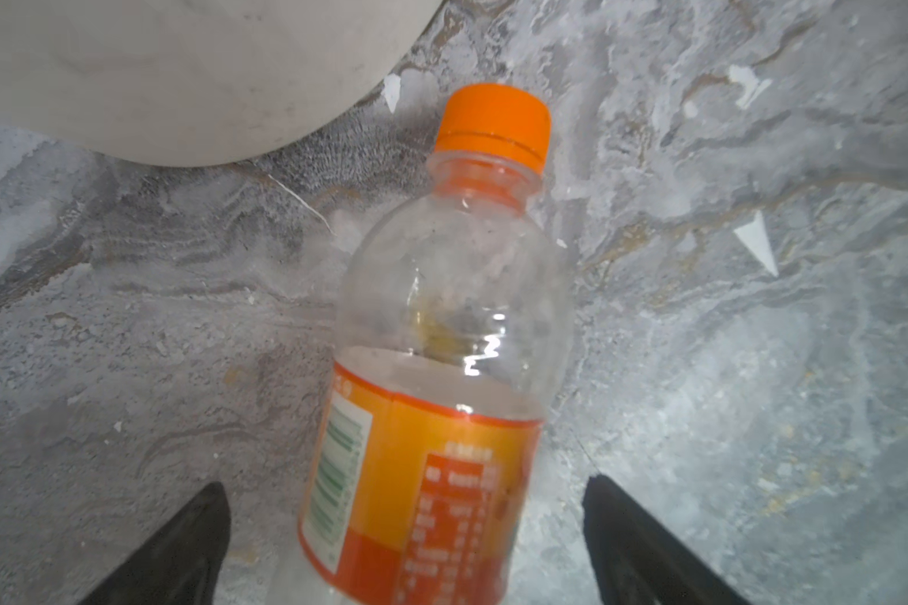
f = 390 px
Input: How far away from the fingertips is the bottle (meters)? Roughly is fine.
Output: 0.02 m
